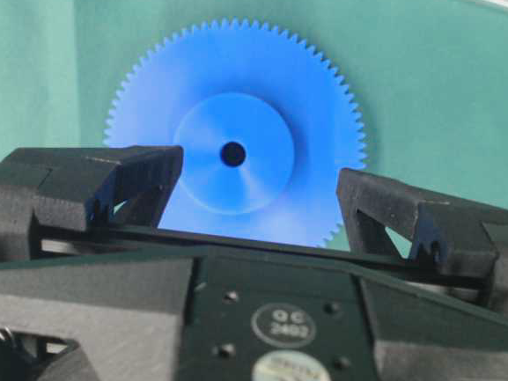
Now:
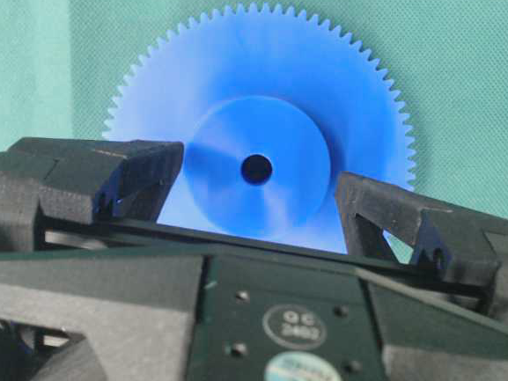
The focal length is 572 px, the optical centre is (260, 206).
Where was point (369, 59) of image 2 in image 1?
[321, 60]
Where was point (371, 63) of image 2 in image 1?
[323, 64]
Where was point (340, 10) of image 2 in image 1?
[297, 22]
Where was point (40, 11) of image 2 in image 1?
[51, 34]
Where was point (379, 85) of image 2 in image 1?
[331, 81]
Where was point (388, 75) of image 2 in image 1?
[338, 72]
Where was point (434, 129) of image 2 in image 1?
[382, 118]
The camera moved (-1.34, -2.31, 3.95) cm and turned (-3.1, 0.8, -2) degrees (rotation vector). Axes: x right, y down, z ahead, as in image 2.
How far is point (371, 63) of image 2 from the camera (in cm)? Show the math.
Match in image 1: (323, 64)
Lens distortion: small
Corrected for the turn = (323, 64) rotated by (3.1, -0.8, 2) degrees = (321, 33)
Parallax in x = 321 - 371 = -50 px
Pixels from centre = 321 - 260 = 61 px
Depth = (focal length · move right - pixels from centre · move ahead) / parallax = (572 · (-1.34) - 61 · 3.95) / (-50) = (-766.48 - 240.95) / (-50) = -1007.43 / (-50) = 20.1 cm
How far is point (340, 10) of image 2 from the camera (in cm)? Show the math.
Match in image 1: (297, 22)
Lens distortion: small
Corrected for the turn = (297, 22) rotated by (3.1, -0.8, 2) degrees = (297, -11)
Parallax in x = 297 - 340 = -43 px
Pixels from centre = 297 - 260 = 37 px
Depth = (focal length · move right - pixels from centre · move ahead) / parallax = (572 · (-1.34) - 37 · 3.95) / (-43) = (-766.48 - 146.15) / (-43) = -912.63 / (-43) = 21.2 cm
